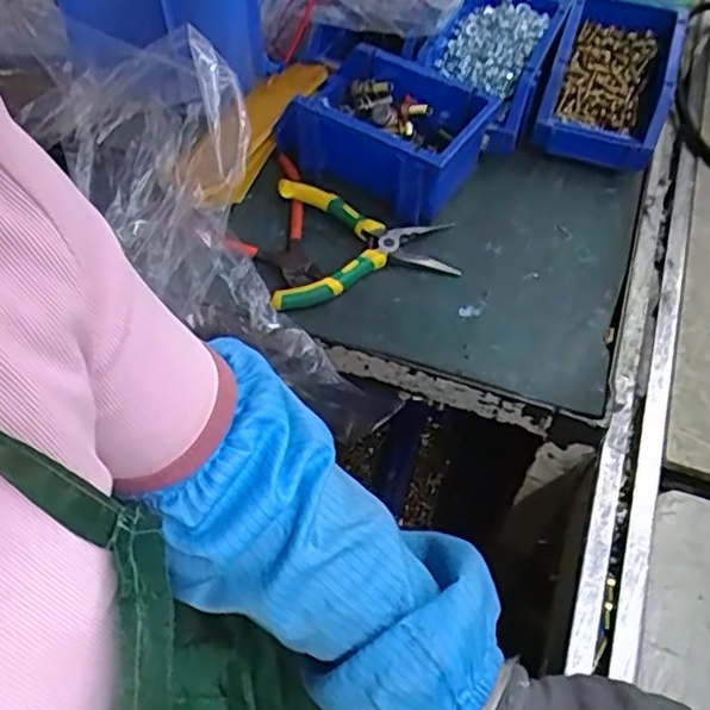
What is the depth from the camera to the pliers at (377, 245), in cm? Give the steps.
Opposite edges: (280, 180), (460, 276)
Real size parallel to the image plane: about 16.1 cm
Size in pixels = sqrt((460 - 280)^2 + (276 - 180)^2) = 204 px
Focal length: about 710 px
Distance = focal length * real size / size in pixels = 710 * 16.1 / 204 = 56.0 cm
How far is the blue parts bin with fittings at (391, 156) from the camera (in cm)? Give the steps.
Opposite edges: (292, 101), (462, 183)
Real size parallel to the image plane: about 15.8 cm
Size in pixels = sqrt((462 - 292)^2 + (183 - 101)^2) = 189 px
Distance = focal length * real size / size in pixels = 710 * 15.8 / 189 = 59.4 cm
